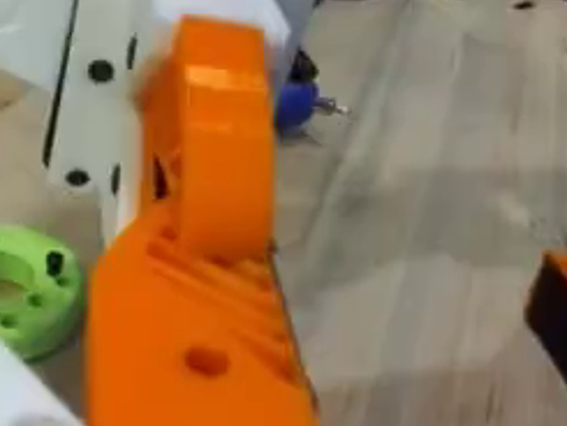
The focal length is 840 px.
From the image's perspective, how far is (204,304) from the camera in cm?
16.2

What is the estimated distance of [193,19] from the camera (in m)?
0.189

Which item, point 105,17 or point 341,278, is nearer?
point 105,17

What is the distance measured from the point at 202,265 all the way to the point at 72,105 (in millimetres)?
105

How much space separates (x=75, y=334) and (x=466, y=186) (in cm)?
29.9

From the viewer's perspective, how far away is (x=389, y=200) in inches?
21.79

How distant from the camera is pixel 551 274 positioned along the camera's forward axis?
0.219 m

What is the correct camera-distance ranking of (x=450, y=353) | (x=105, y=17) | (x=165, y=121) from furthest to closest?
1. (x=450, y=353)
2. (x=105, y=17)
3. (x=165, y=121)

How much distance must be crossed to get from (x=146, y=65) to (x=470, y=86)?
552 millimetres

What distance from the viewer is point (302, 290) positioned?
46.0cm

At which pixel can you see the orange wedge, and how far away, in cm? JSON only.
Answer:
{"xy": [207, 297], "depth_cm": 16.3}

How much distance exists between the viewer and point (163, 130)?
0.638 feet

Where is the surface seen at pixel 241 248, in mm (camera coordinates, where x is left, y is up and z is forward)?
(9, -7, 176)

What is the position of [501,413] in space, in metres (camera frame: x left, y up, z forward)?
(-0.099, -0.094, 0.412)

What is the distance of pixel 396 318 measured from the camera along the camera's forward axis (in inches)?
17.90

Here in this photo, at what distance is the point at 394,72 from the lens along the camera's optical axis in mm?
719

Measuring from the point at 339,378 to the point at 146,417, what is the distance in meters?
0.284

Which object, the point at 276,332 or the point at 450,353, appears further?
the point at 450,353
